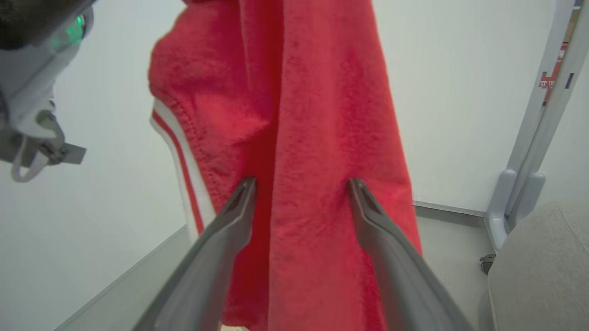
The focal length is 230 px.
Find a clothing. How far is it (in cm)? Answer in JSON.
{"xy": [303, 115], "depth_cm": 9.8}
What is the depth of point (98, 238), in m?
0.548
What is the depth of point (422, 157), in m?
0.701
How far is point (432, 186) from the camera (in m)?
0.724
